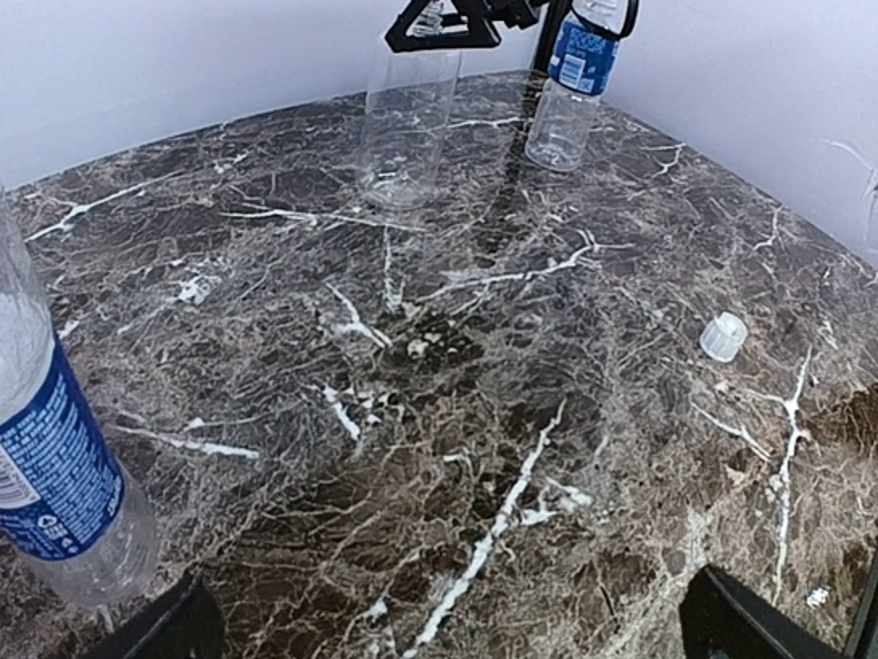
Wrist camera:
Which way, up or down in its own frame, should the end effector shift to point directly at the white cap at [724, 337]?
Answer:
down
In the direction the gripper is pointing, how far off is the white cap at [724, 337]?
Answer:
~28.1 centimeters
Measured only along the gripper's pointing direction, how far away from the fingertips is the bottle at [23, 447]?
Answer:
~3.0 centimeters
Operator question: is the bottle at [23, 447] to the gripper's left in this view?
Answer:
yep
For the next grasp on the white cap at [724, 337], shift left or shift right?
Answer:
right
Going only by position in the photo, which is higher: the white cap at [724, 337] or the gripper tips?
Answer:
the white cap at [724, 337]
